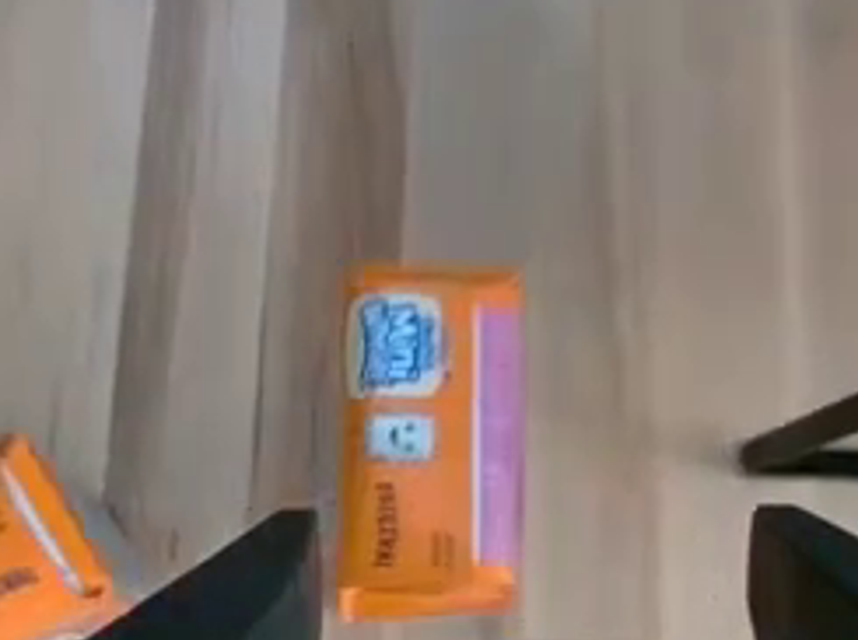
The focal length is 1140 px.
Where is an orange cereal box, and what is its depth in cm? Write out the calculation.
Location: (432, 344)
Edges: (427, 612), (438, 270)
Apparent span = √((438 − 427)² + (612 − 270)²) = 342 px
Real span ≈ 7.3 cm
Distance from the camera = focal length × real span / apparent span = 1140 × 7.3 / 342 = 24.3 cm
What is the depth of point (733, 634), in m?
0.37
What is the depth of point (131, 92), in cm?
38.0
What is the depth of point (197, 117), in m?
0.38
